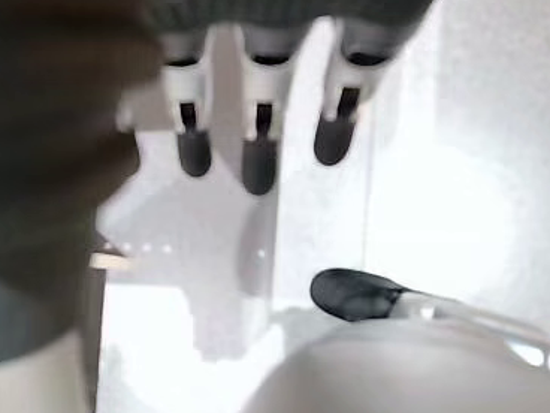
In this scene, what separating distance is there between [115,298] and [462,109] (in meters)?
0.575

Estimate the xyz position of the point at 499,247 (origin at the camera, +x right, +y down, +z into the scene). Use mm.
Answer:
(275, 56, 644)

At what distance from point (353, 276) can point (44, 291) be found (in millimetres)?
607

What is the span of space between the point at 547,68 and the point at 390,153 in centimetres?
19.8

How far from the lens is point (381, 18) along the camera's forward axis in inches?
3.89

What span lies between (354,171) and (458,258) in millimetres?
176

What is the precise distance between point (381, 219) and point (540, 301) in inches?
8.23

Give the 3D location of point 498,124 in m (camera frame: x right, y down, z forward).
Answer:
(0.273, -0.095, 0.675)

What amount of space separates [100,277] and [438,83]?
58.0 centimetres

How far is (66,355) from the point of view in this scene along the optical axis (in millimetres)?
68

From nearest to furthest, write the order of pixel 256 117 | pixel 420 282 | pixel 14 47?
pixel 14 47 < pixel 256 117 < pixel 420 282

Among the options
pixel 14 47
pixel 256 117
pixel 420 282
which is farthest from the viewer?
pixel 420 282

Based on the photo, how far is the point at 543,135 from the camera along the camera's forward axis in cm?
66.3

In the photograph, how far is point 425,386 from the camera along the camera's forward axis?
161mm

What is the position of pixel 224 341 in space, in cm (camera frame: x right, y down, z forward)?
(-7.4, 20.5, 69.6)

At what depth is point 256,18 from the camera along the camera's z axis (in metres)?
0.088

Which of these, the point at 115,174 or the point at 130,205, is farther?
the point at 130,205

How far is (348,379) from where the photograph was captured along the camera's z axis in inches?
6.70

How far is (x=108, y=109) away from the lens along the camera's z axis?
6.2cm

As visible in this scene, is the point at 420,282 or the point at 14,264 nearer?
the point at 14,264

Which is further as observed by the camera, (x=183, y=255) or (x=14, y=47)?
(x=183, y=255)

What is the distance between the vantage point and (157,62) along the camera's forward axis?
6.8cm

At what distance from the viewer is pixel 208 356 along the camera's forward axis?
0.697m
